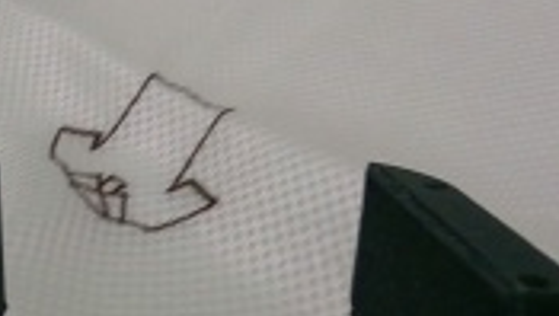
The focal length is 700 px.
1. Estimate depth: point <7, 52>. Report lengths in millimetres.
Along the camera's viewing axis, point <7, 52> is 252 millimetres out.
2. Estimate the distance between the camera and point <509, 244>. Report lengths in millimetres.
Point <509, 244> sits 86 millimetres from the camera.
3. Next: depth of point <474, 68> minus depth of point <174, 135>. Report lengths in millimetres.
From the viewpoint, point <474, 68> is farther than point <174, 135> by approximately 43 millimetres.
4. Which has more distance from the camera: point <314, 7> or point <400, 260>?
As for point <400, 260> and point <314, 7>, the farther away is point <314, 7>.
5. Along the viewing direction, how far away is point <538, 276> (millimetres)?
The image puts point <538, 276> at a depth of 80 millimetres.
